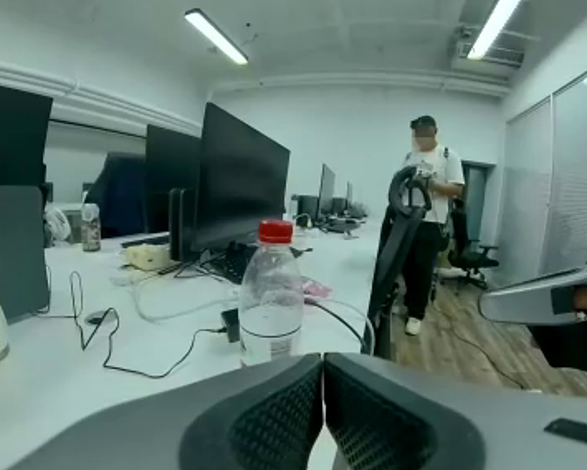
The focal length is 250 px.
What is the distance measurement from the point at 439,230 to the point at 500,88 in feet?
9.322

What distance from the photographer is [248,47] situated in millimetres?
3257

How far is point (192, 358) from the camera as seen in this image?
355 mm

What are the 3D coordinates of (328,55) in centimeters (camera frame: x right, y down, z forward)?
(49.1, -275.7, 331.6)

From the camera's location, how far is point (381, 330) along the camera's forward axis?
89.7cm

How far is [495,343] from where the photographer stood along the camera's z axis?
5.145ft

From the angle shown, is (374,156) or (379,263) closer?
(379,263)

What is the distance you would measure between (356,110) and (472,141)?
70.62 inches

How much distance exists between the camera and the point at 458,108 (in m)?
2.994

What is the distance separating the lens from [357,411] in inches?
3.03

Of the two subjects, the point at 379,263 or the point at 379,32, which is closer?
the point at 379,263

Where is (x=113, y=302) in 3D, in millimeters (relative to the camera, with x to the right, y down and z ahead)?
(-411, 152, 500)

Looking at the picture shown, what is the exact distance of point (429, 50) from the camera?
9.250 feet

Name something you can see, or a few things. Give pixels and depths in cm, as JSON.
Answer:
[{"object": "bottle", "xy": [272, 295], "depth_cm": 22.5}]

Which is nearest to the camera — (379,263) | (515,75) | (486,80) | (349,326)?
(349,326)

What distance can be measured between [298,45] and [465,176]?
128.89 inches

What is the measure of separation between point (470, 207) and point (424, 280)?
253.5cm

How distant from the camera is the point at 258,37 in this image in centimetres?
303.5
